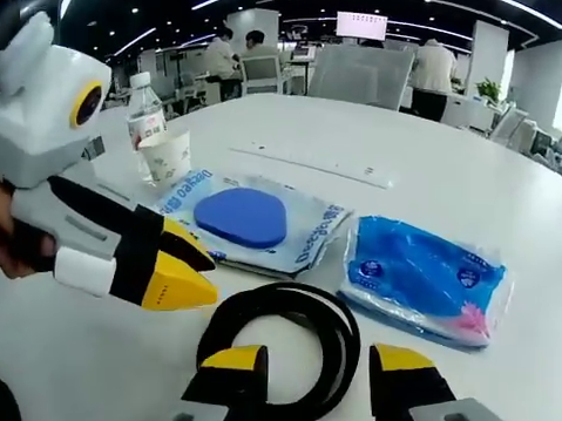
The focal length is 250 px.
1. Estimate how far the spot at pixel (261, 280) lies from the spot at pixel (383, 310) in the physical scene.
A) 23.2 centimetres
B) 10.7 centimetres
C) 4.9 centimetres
B
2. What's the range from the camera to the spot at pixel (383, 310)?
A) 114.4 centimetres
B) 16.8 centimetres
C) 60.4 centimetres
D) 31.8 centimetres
B
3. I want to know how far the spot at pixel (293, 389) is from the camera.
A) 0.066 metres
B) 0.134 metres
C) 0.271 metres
B
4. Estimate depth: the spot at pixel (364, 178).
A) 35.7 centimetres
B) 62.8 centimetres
A
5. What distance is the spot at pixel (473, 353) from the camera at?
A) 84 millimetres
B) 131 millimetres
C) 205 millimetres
B
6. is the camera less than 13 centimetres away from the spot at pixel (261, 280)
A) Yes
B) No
B
